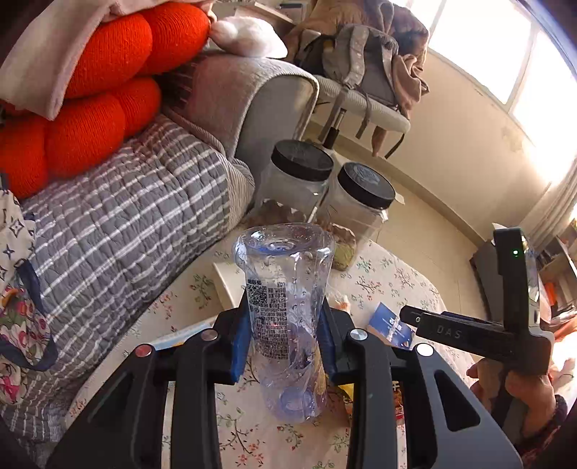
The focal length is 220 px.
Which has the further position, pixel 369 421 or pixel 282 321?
pixel 282 321

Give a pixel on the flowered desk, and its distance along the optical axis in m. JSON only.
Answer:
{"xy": [390, 274], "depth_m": 0.413}

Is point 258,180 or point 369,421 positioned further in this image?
point 258,180

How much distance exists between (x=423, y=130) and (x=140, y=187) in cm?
170.4

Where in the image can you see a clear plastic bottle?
[284,299]

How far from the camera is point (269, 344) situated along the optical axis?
89 millimetres

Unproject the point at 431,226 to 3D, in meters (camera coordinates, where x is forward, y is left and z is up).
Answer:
(1.229, -0.965, 0.081)

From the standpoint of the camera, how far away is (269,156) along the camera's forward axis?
0.364 metres

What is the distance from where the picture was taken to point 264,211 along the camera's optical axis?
13.66 inches

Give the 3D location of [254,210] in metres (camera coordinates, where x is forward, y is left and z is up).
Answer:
(0.366, 0.050, 0.047)

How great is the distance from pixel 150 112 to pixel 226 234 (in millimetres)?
236

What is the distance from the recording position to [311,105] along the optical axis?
0.379 m

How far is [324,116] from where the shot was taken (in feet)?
5.041

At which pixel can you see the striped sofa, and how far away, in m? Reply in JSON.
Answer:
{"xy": [119, 224], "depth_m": 0.178}

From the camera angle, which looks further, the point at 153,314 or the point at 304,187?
the point at 304,187

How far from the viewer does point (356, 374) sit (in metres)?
0.062

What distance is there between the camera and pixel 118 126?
197 mm

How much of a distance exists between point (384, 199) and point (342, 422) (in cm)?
30.5

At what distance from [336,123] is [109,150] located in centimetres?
98.5

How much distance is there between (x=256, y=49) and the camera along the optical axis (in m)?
0.221
